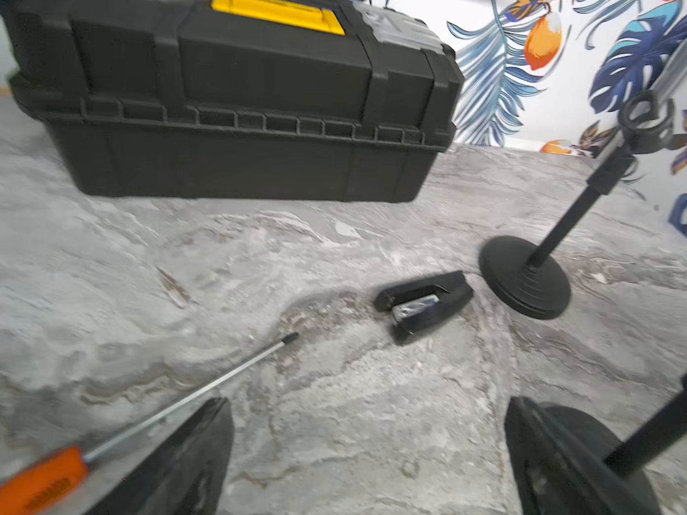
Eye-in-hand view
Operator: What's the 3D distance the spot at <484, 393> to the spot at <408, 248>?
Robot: 0.167 m
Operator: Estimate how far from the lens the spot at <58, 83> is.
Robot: 0.255 m
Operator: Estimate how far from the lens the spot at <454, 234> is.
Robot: 0.432 m
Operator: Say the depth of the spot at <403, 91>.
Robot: 0.303 m
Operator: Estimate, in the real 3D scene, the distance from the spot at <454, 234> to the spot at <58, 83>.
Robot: 0.410 m
